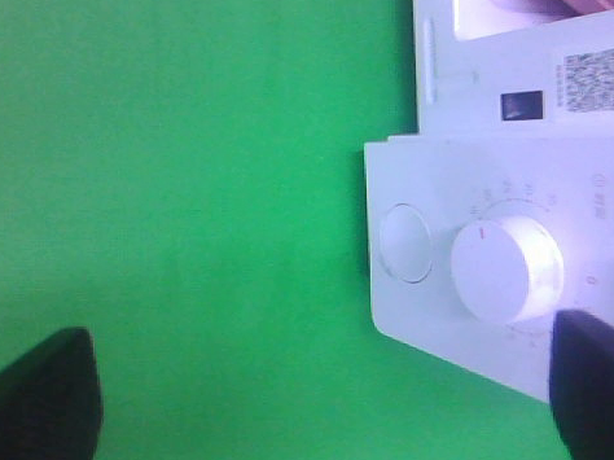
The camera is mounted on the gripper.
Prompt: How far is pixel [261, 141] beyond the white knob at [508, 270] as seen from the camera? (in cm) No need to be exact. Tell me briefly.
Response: Roughly 6 centimetres farther from the camera.

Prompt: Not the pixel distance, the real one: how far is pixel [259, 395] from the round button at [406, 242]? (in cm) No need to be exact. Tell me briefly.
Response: It's about 10 centimetres.

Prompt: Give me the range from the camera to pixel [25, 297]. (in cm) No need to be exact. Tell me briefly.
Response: It's roughly 23 centimetres from the lens.

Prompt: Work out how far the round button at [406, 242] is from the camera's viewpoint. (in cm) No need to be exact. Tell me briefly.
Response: 27 centimetres.

